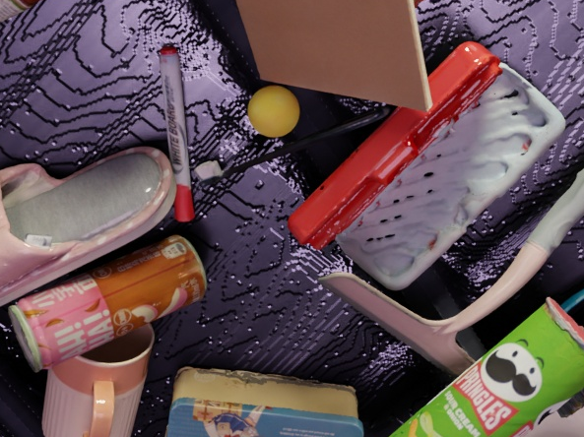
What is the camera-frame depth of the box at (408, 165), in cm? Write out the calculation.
Edge pixels: (498, 58), (310, 247)
Actual span across the view ≈ 20.4 cm
Apparent span = sqrt((498 - 310)^2 + (247 - 58)^2) = 267 px
Focal length ≈ 900 px
Depth = focal length * actual span / apparent span = 900 * 20.4 / 267 = 68.8 cm
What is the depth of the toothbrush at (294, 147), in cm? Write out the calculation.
Edge pixels: (193, 175), (388, 115)
Actual span across the view ≈ 15.5 cm
Apparent span = sqrt((388 - 193)^2 + (175 - 115)^2) = 204 px
Depth = focal length * actual span / apparent span = 900 * 15.5 / 204 = 68.4 cm
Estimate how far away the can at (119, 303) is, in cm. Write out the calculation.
Edge pixels: (17, 341), (201, 260)
Actual span across the view ≈ 15.9 cm
Apparent span = sqrt((201 - 17)^2 + (341 - 260)^2) = 201 px
Depth = focal length * actual span / apparent span = 900 * 15.9 / 201 = 71.2 cm
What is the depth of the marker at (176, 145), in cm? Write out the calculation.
Edge pixels: (168, 46), (185, 222)
Actual span across the view ≈ 14.1 cm
Apparent span = sqrt((185 - 168)^2 + (222 - 46)^2) = 177 px
Depth = focal length * actual span / apparent span = 900 * 14.1 / 177 = 71.7 cm
